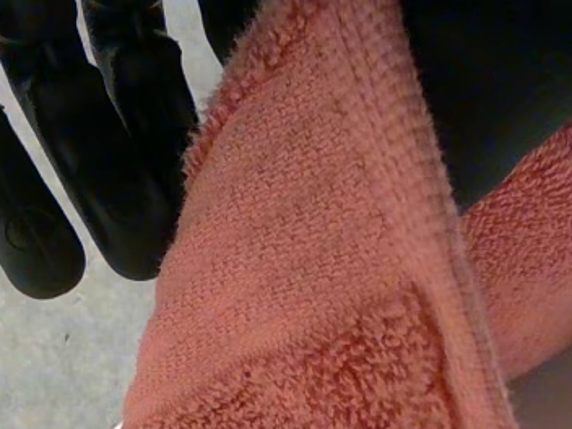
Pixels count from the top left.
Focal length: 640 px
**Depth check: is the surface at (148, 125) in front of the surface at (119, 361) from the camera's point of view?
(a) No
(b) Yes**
b

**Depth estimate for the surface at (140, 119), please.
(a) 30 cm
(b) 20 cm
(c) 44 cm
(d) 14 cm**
d

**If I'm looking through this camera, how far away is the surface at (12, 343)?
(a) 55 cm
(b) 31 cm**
a

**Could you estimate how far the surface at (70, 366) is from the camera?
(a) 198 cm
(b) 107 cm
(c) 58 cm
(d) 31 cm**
c

